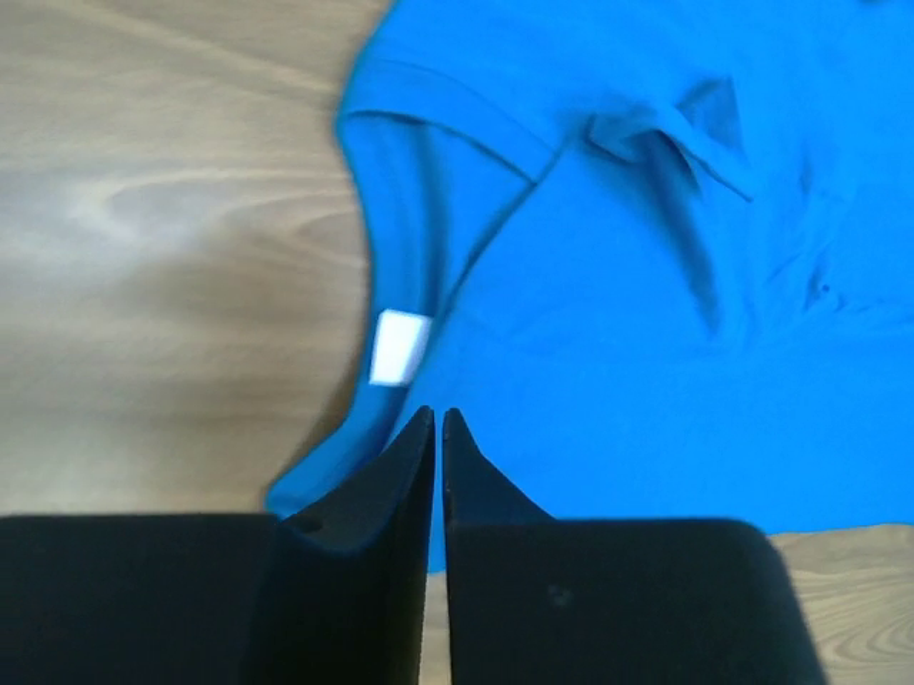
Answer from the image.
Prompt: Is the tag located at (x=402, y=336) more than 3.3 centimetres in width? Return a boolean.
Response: False

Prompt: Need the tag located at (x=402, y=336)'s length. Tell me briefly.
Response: Around 2.7 centimetres long.

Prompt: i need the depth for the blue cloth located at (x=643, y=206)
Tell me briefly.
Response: Close to 23.3 centimetres.

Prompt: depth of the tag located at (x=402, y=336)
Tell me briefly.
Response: 20.1 centimetres.

